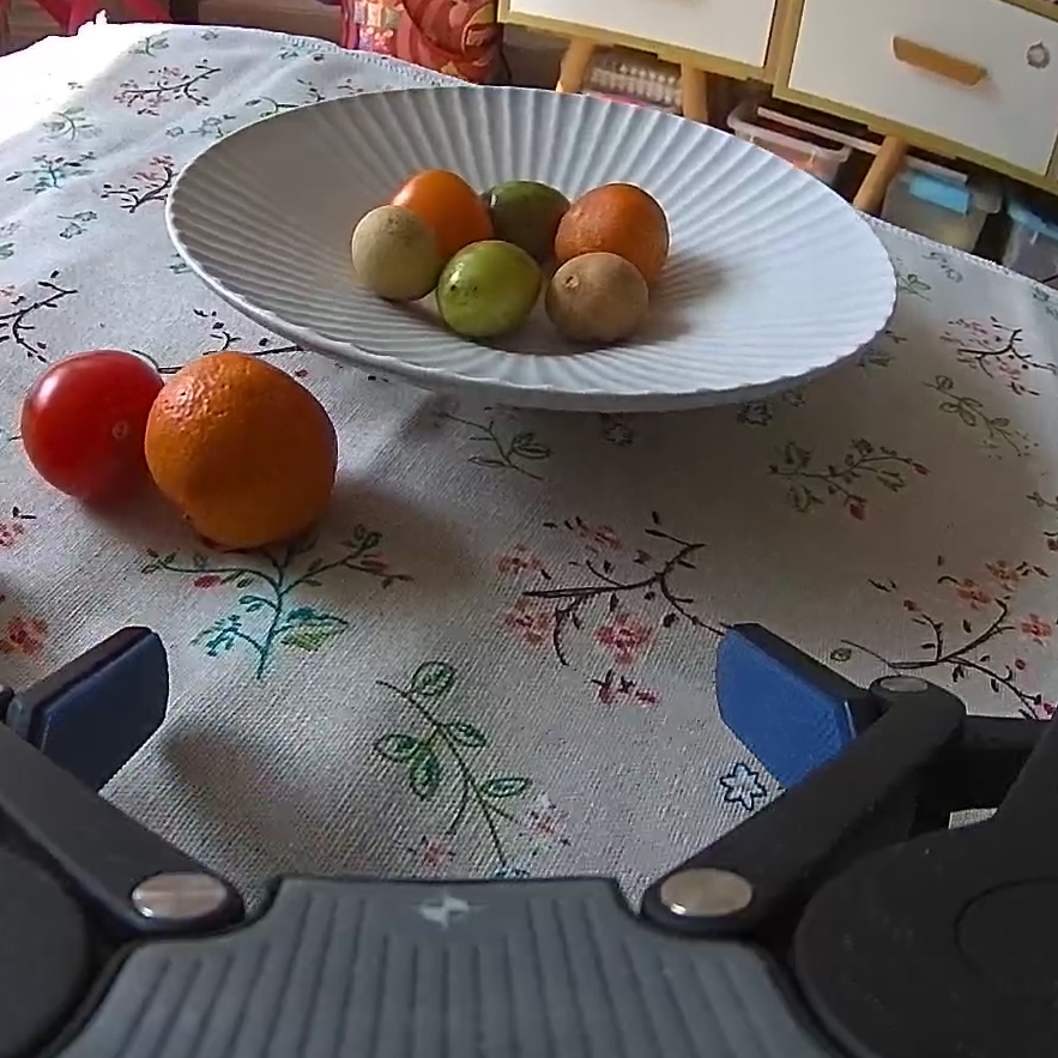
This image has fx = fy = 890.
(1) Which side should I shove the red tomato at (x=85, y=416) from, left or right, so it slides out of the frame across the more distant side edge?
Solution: left
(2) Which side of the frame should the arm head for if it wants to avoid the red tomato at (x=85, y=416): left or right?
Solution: right
